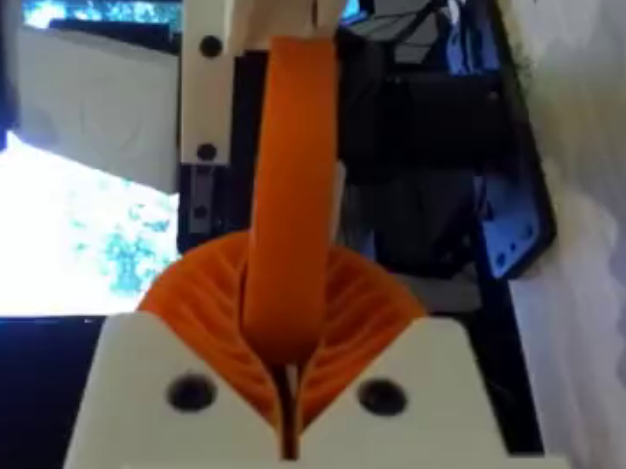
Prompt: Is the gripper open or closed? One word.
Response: Closed

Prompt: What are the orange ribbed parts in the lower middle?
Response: The gripper's fingers

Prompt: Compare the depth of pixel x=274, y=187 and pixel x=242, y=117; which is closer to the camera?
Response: pixel x=274, y=187

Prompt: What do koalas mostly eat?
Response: Koalas mostly eat eucalyptus leaves.

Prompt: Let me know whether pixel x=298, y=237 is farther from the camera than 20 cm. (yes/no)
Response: No

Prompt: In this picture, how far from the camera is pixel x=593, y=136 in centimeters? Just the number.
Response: 32.9

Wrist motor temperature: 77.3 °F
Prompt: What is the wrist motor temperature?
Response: 77.3 °F

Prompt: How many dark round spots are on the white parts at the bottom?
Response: Two

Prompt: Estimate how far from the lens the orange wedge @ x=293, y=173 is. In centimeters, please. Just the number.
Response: 13.8

